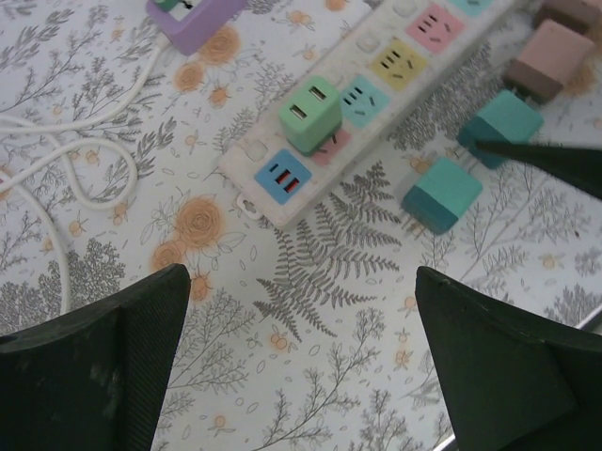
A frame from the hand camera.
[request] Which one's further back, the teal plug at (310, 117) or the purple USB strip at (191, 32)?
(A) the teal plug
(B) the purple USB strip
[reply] B
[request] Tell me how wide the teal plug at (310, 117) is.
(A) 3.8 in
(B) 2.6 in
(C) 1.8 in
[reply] C
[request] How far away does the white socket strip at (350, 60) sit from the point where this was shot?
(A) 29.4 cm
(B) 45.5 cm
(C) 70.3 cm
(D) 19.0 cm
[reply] A
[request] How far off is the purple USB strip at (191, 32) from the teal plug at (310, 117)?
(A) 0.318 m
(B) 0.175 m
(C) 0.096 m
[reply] B
